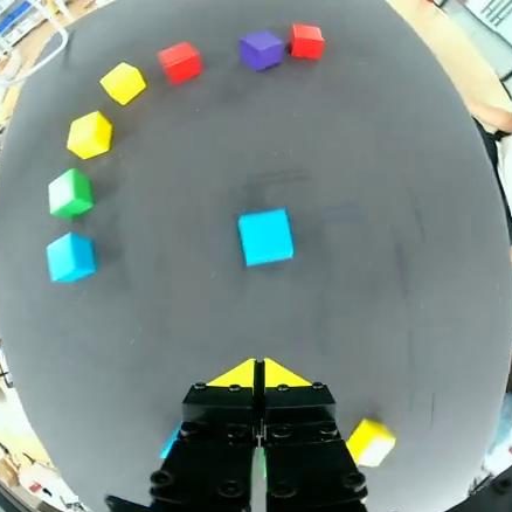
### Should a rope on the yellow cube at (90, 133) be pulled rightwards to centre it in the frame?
Yes

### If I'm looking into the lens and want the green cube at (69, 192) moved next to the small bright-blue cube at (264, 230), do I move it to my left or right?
Left

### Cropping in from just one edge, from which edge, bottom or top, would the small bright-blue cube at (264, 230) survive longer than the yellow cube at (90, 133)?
Top

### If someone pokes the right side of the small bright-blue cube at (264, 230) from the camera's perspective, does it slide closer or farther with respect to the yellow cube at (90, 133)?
Closer

